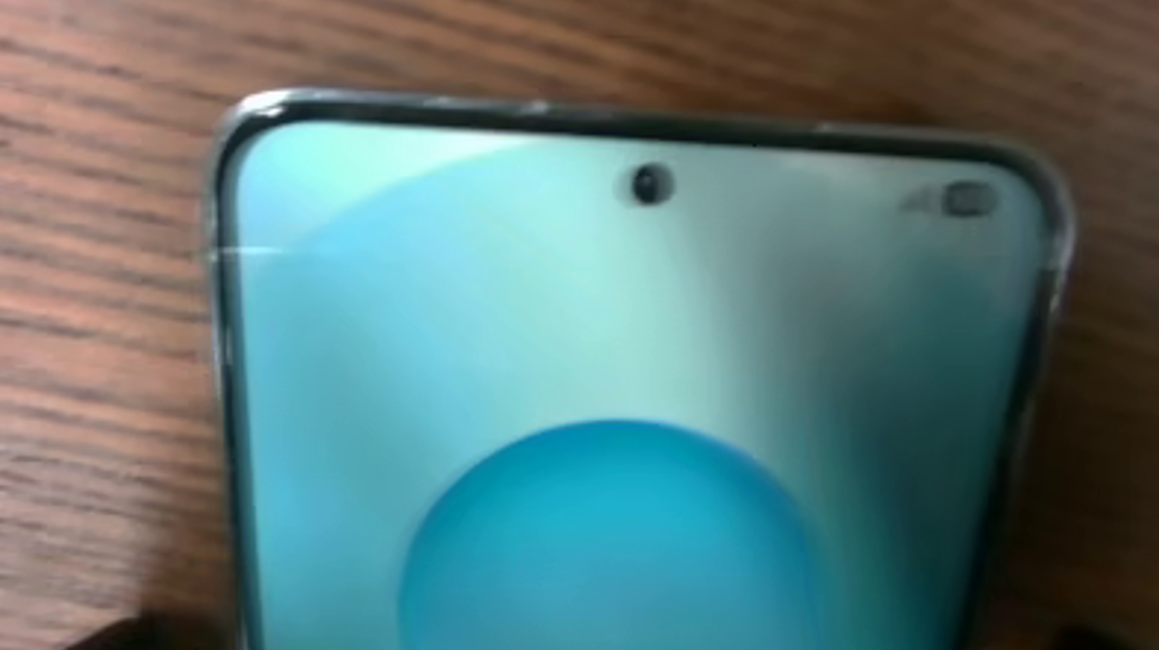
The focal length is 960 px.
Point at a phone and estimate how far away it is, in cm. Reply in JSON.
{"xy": [628, 348], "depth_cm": 8.3}
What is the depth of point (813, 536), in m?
0.09
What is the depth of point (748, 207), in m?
0.08
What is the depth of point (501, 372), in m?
0.08
